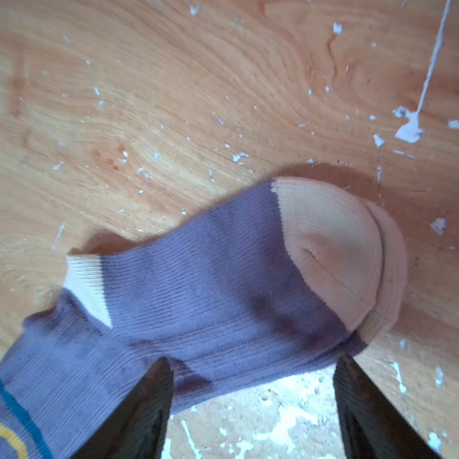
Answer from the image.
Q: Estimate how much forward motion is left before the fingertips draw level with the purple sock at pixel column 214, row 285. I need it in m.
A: 0.043
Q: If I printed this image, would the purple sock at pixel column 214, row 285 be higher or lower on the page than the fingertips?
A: higher
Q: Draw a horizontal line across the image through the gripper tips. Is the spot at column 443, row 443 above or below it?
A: below
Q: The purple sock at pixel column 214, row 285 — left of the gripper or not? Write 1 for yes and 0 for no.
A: 1
